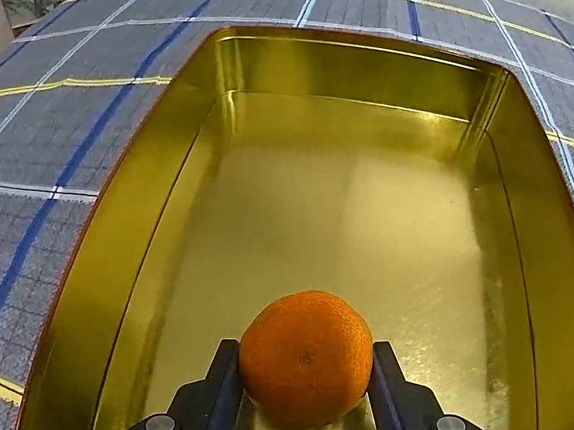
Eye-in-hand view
Q: Not the length, the width: how wide is the orange located at <307, 351> (centimeters)?
A: Roughly 3.8 cm
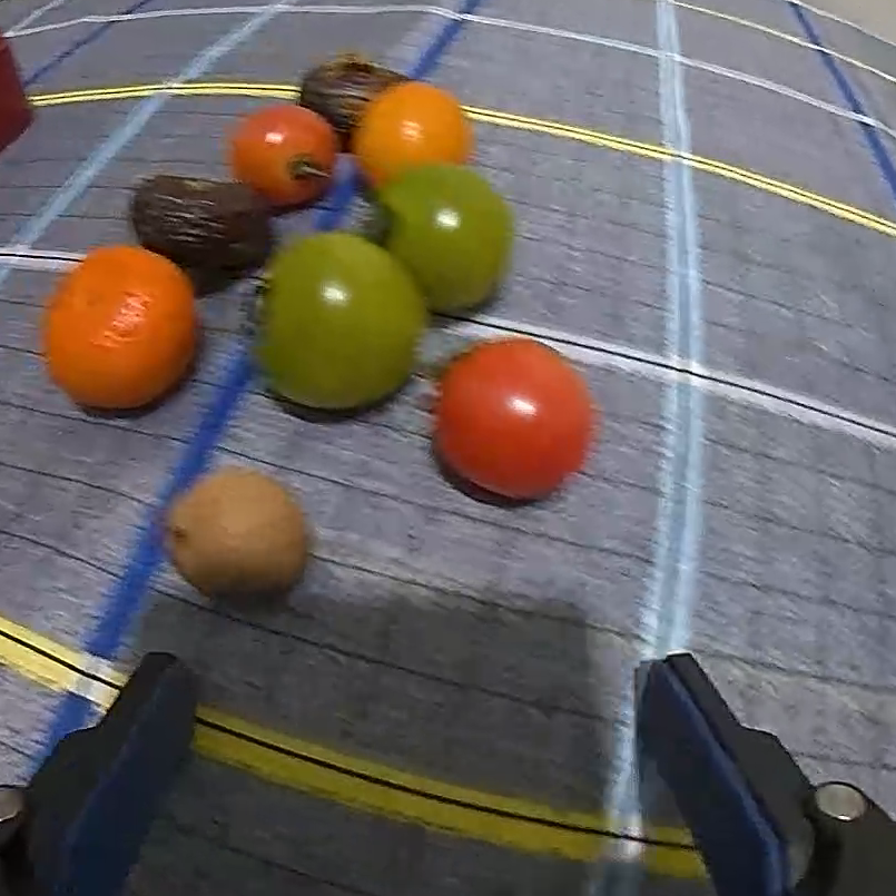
Q: Not the length, the width: how wide is the smaller red tomato located at <514, 413> (centimeters)?
A: Roughly 3.0 cm
